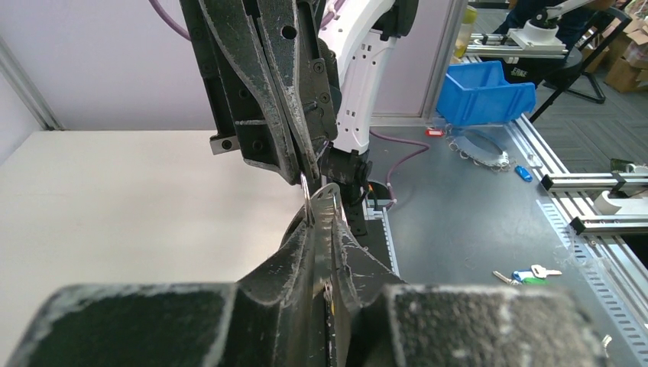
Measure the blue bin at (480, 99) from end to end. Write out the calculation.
True span ≈ 23.9 cm
Edge pixels: (439, 96), (534, 89)
Span in pixels = √((534 - 439)² + (96 - 89)²) = 95 px
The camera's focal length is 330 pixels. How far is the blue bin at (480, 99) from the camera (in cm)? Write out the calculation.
Depth = focal length × true span / span in pixels = 330 × 23.9 / 95 = 83.0 cm
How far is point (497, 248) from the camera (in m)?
0.622
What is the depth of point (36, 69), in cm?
78.1
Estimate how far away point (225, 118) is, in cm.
20.1
